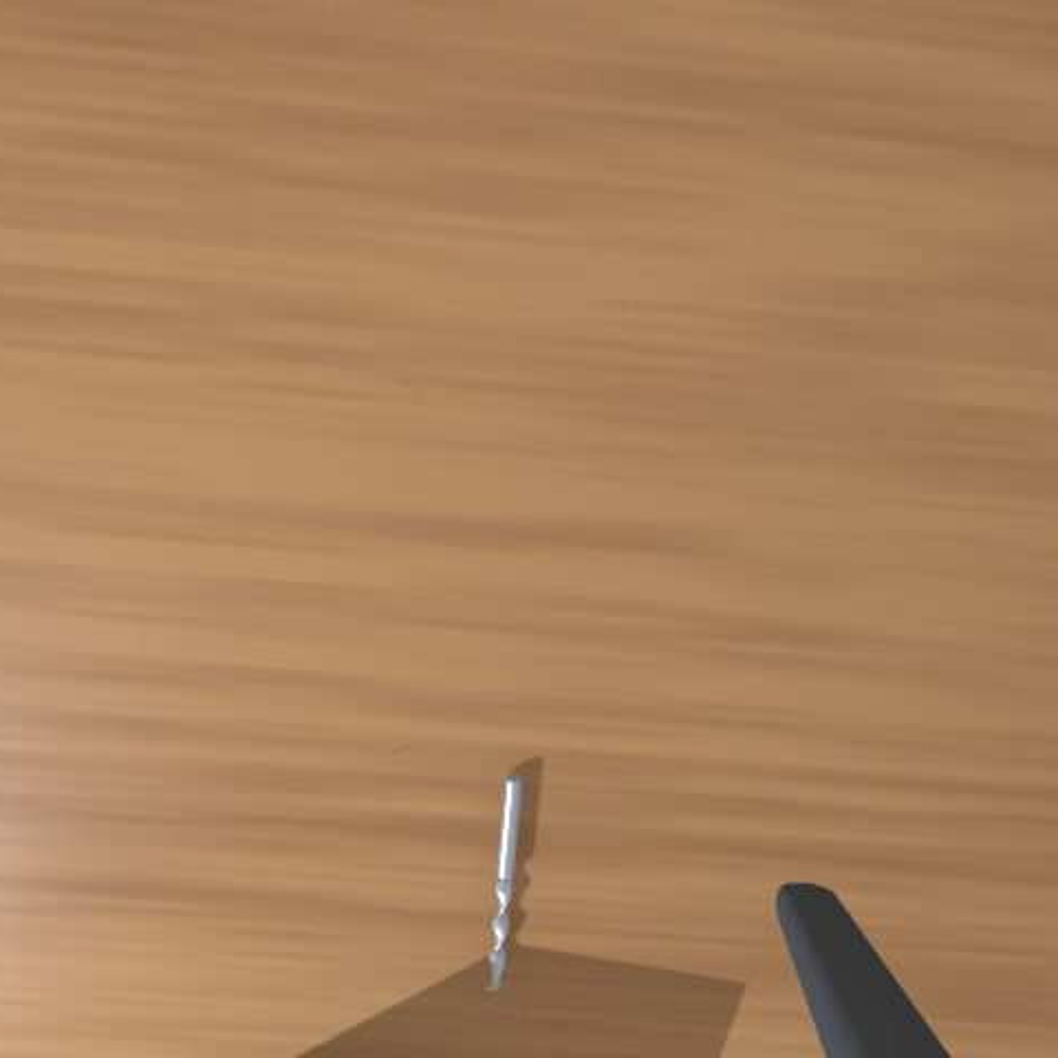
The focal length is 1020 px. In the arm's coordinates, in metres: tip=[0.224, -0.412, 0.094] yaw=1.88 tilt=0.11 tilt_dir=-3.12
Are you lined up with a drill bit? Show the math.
Drill bit: at (505, 871)
Going straight down, the gripper lands at: (400, 560)
Gap right in the picture ~ 0.022 m
Gap up in the picture ~ -0.068 m
Picture right, in the arm's axes = (cos(yaw), sin(yaw)) = (cos(1.88), sin(1.88)) = (-0.304, 0.953)
Picture up, in the arm's axes = (-sin(yaw), cos(yaw)) = (-0.953, -0.304)
Move = gap right * picture right + gap up * picture up = 0.022 * (-0.304, 0.953) + (-0.068) * (-0.953, -0.304) = (0.058, 0.042) m
New position = tip + move = (0.224, -0.412) + (0.058, 0.042) = (0.282, -0.370) m
Distance to move = sqrt(0.058**2 + 0.042**2) = 0.072 m
Lined up (within 0.02 m)? 0.072 >= 0.02, so no
